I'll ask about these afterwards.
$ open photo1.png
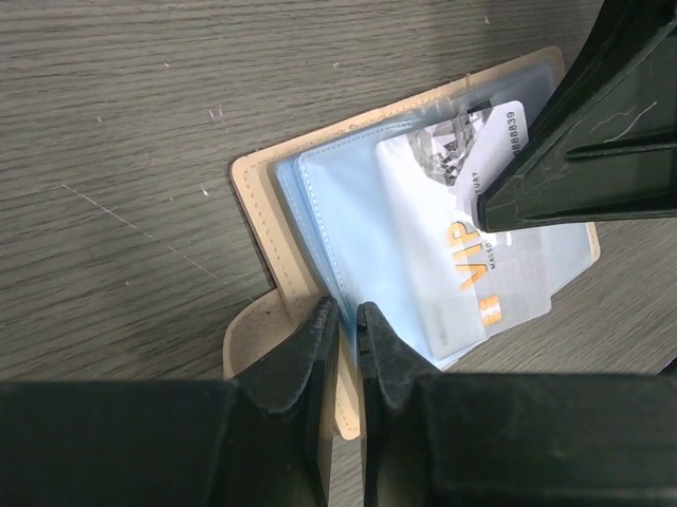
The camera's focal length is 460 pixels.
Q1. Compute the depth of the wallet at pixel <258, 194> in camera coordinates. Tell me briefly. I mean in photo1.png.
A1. It's 140 mm away.

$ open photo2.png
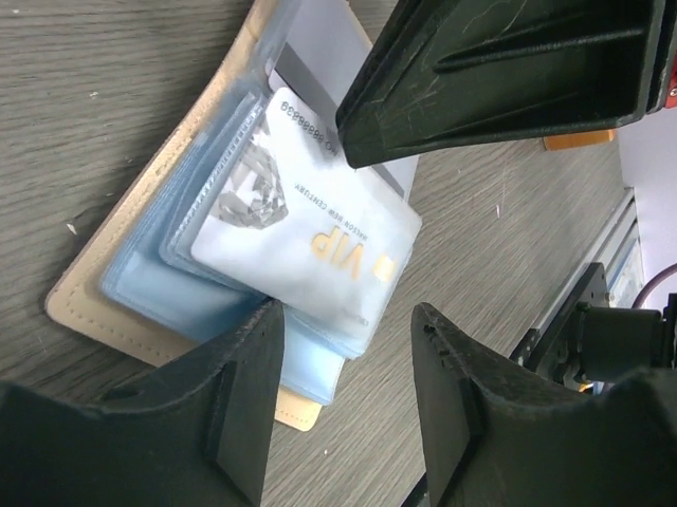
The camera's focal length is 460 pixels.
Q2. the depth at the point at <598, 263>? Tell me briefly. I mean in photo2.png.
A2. Roughly 439 mm.

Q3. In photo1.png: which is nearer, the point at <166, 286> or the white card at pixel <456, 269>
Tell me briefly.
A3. The point at <166, 286>, by the look of it.

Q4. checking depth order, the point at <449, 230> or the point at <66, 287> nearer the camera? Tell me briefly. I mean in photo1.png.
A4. Closer: the point at <66, 287>

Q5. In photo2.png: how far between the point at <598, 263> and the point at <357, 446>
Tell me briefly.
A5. I get 354 mm.

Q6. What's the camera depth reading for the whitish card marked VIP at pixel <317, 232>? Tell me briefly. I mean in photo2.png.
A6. Its depth is about 145 mm.

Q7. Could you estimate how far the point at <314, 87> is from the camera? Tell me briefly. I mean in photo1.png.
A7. I'd say 149 mm.

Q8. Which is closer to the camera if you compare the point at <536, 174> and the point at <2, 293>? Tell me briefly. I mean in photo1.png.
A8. I'd say the point at <2, 293>.

